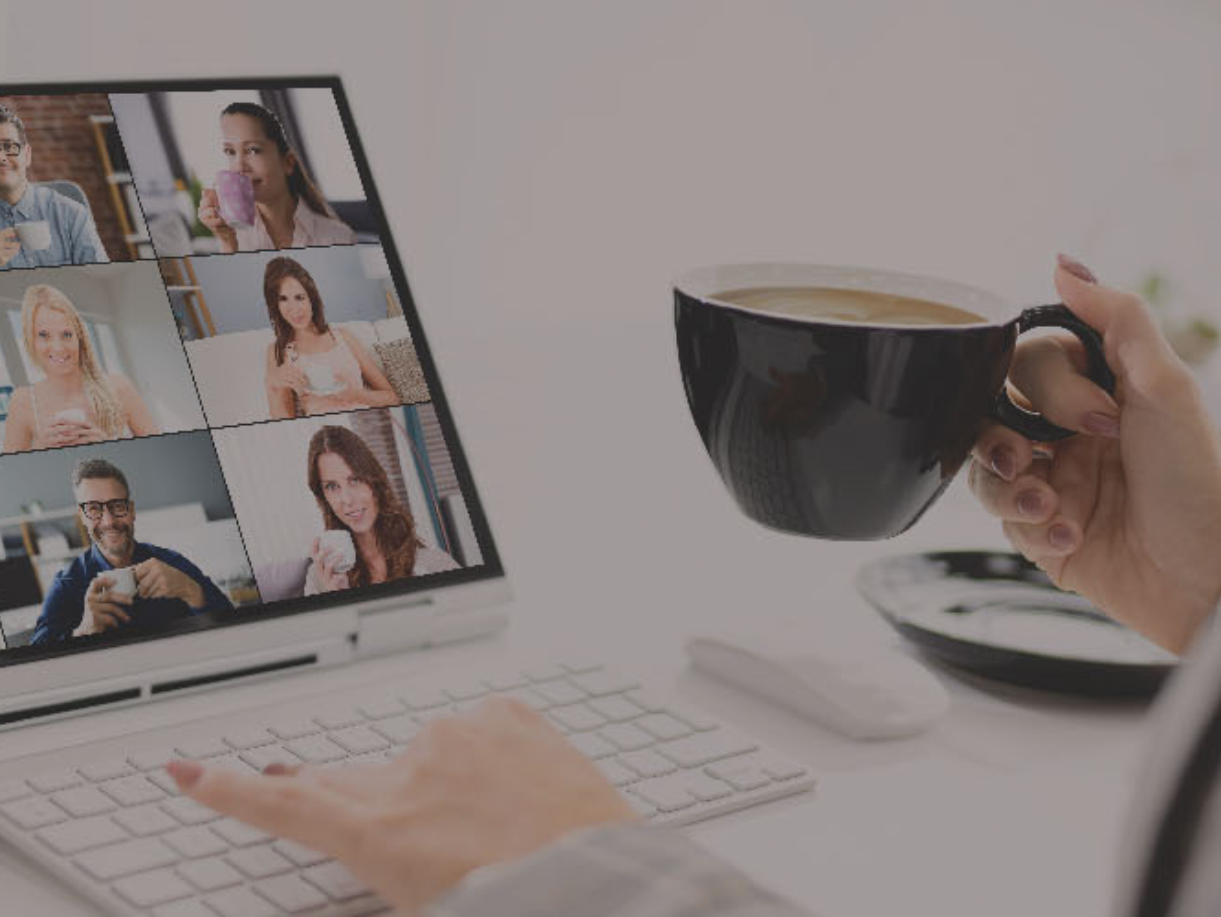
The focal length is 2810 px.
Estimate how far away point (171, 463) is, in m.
0.870
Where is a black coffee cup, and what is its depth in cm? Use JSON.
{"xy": [849, 395], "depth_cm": 75.4}
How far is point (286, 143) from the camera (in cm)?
94.2
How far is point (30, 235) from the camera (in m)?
0.880
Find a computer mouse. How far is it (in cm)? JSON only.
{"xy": [827, 679], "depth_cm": 88.4}
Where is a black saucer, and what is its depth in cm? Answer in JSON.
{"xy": [1011, 624], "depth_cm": 96.4}
